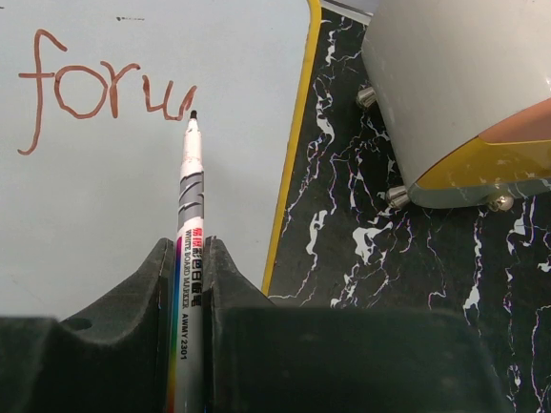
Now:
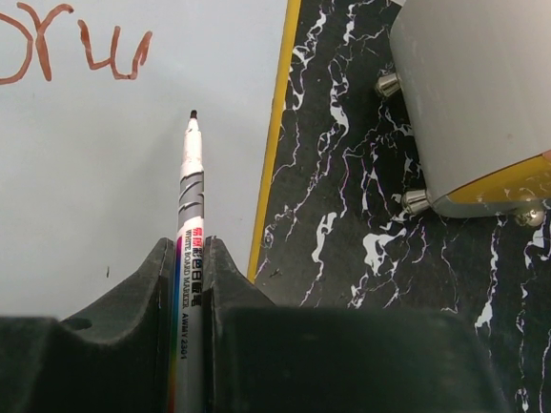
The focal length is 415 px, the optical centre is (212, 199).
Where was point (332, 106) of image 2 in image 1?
[318, 118]
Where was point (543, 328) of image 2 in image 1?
[530, 309]
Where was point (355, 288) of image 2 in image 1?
[347, 276]
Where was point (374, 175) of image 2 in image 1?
[359, 176]
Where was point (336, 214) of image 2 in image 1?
[326, 211]
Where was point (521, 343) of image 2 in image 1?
[510, 323]
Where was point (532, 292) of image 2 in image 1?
[517, 275]
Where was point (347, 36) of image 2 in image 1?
[329, 58]
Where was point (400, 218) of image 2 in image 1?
[386, 213]
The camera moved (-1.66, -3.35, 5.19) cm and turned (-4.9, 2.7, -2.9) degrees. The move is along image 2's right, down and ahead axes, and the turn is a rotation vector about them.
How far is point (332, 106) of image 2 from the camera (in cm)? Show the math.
Same point in image 1: (318, 118)
Lens distortion: small
With the camera's turn undone = (318, 118) rotated by (4.9, -2.7, 2.9) degrees = (304, 87)
Shift in x = 304 − 332 = -28 px
Pixels from centre = 304 − 212 = 92 px
Depth = (focal length × move right − pixels from centre × move ahead) / shift = (415 × (-1.66) − 92 × 5.19) / (-28) = (-688.9 − 477.48) / (-28) = -1166.38 / (-28) = 41.7 cm
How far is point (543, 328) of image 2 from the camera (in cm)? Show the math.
Same point in image 1: (530, 309)
Lens distortion: too large to triangulate
Depth by eye ≈ 39.9 cm
